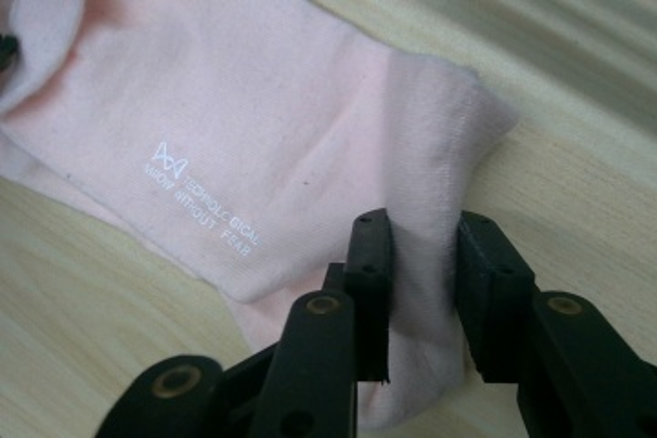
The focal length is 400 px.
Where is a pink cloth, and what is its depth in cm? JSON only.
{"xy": [221, 123], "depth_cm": 12.3}
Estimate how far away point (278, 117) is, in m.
0.120
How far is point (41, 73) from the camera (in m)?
0.132
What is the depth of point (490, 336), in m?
0.073
